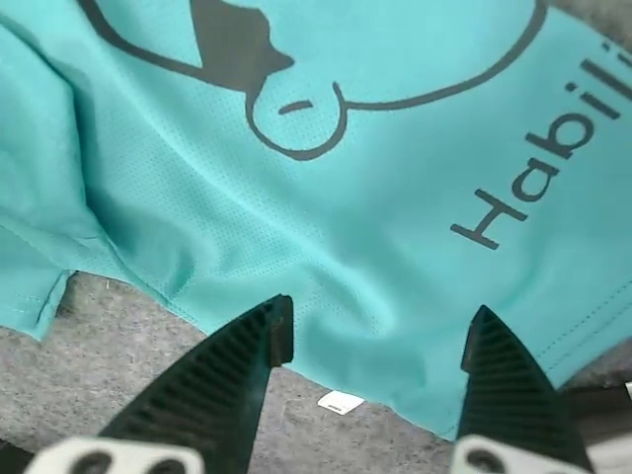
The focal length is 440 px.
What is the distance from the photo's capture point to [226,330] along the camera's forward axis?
0.11 meters

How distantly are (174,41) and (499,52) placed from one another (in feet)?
0.29

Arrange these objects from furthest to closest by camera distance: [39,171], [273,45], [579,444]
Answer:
1. [39,171]
2. [273,45]
3. [579,444]

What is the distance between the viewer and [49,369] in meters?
0.21

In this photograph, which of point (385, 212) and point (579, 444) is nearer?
point (579, 444)

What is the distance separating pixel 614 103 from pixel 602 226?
0.04 m

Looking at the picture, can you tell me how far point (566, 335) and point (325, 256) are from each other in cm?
9.8

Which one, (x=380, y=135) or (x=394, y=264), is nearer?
(x=380, y=135)

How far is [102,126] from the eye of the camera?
138mm

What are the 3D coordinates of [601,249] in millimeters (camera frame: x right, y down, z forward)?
(96, 4, 156)

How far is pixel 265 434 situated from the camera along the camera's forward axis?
23.2 cm

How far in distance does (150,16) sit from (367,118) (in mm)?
65

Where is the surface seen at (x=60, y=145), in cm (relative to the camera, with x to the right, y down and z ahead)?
(-8.2, -2.8, 13.8)

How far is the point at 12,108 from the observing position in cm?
13.5

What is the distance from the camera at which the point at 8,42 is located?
125 millimetres

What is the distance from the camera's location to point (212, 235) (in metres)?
0.15

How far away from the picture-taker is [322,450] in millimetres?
237

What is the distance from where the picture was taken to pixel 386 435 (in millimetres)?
225

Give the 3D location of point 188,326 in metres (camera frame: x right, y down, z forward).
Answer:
(-0.059, 0.038, 0.191)

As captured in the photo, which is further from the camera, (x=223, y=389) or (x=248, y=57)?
(x=248, y=57)

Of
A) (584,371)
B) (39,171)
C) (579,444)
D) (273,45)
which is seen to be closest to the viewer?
(579,444)

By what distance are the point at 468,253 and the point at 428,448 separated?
12.4 cm

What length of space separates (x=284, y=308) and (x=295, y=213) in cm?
3.7
